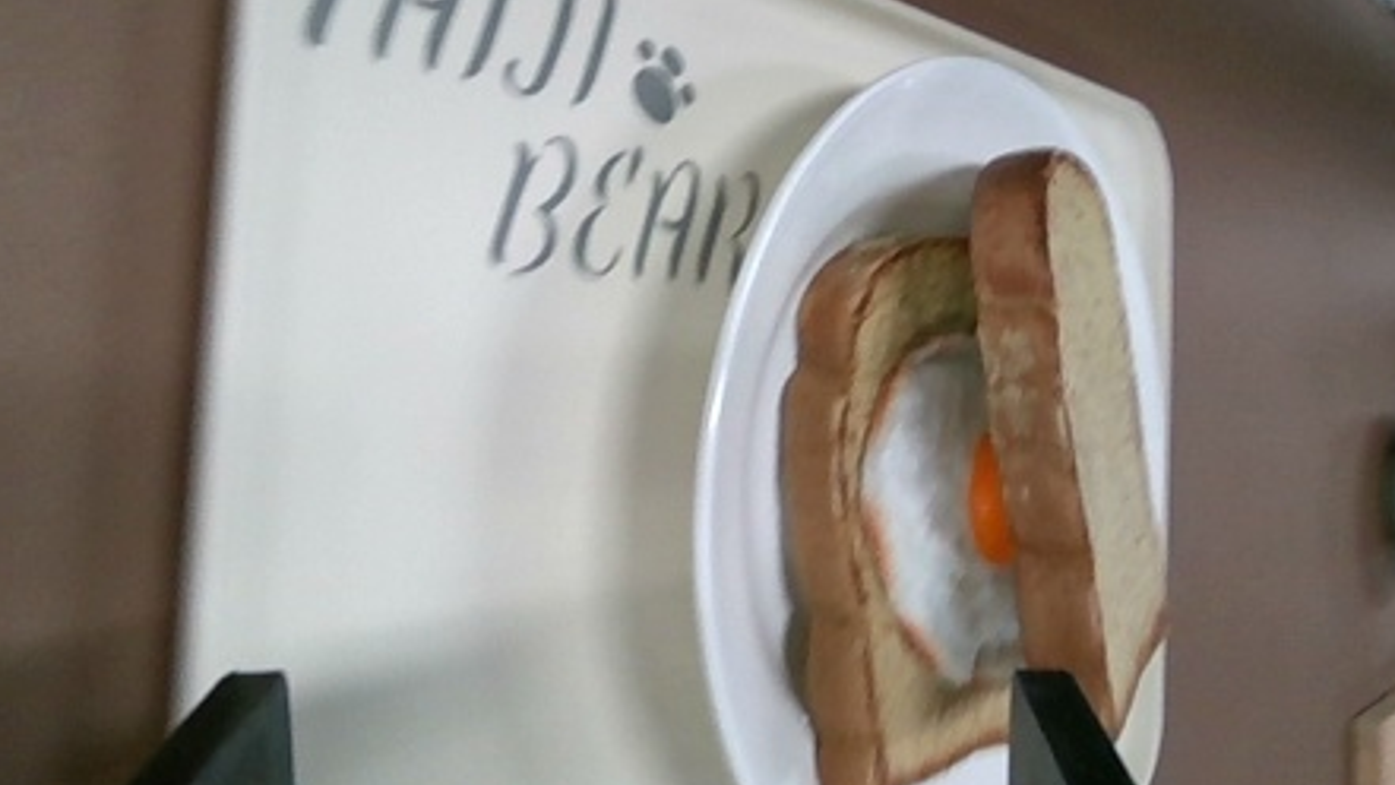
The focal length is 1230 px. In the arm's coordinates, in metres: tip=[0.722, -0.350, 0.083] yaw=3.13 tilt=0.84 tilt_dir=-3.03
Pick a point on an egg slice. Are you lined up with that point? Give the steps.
Egg slice: at (931, 508)
Spot straight below the gripper: (326, 586)
Gap right in the picture ≈ 0.150 m
Gap up in the picture ≈ -0.008 m (as if seen from straight overhead; perspective puts the point's pixel above the landing spot)
Picture right, in the arm's axes = (cos(yaw), sin(yaw)) = (cos(3.13), sin(3.13)) = (-1.000, 0.012)
Picture up, in the arm's axes = (-sin(yaw), cos(yaw)) = (-0.012, -1.000)
Move = gap right * picture right + gap up * picture up = 0.150 * (-1.000, 0.012) + (-0.008) * (-0.012, -1.000) = (-0.150, 0.010) m
New position = tip + move = (0.722, -0.350) + (-0.150, 0.010) = (0.572, -0.340) m
Length of the move = sqrt((-0.150)^2 + 0.010^2) = 0.150 m
Lined up (within 0.02 m)? 0.150 >= 0.02, so no
